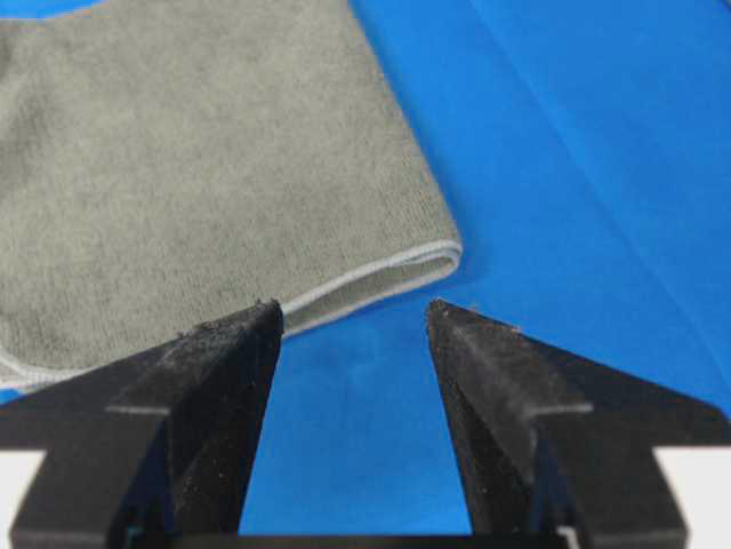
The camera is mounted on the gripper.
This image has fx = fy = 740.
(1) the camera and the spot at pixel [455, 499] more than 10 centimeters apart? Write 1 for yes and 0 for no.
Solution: 1
